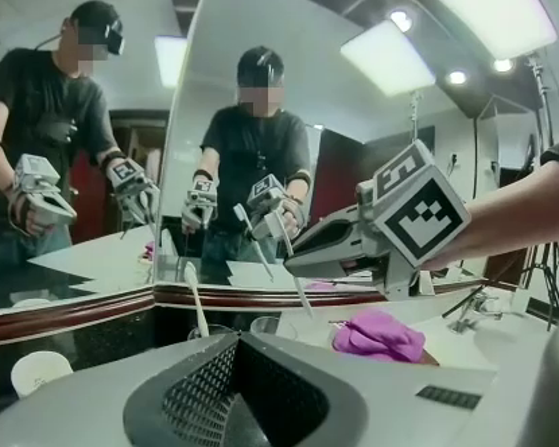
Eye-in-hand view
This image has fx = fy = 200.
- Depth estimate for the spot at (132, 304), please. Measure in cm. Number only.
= 23.6
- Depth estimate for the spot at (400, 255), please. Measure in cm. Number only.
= 18.0
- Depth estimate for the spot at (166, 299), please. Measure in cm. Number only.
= 28.1
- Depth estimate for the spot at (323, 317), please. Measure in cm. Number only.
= 41.0
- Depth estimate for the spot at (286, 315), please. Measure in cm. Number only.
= 37.8
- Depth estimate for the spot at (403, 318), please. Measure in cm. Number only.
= 54.7
